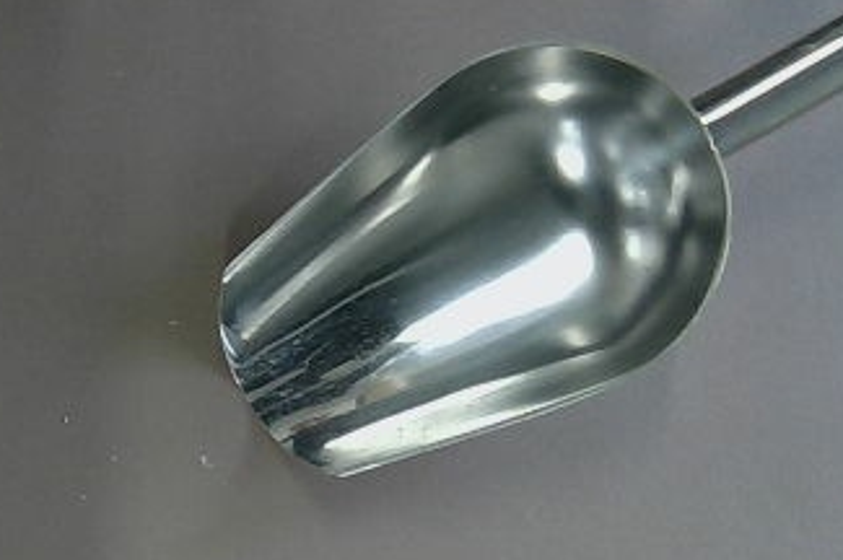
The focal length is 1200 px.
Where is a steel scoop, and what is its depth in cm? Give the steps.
Position in the image: (478, 270)
Edges: (544, 45), (712, 281)
Apparent size = √((712 − 544)² + (281 − 45)²) = 290 px
Physical size ≈ 8.0 cm
Distance = focal length × physical size ÷ apparent size = 1200 × 8.0 ÷ 290 = 33.1 cm
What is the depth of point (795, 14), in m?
0.366
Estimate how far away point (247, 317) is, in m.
0.354
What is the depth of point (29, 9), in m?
0.363
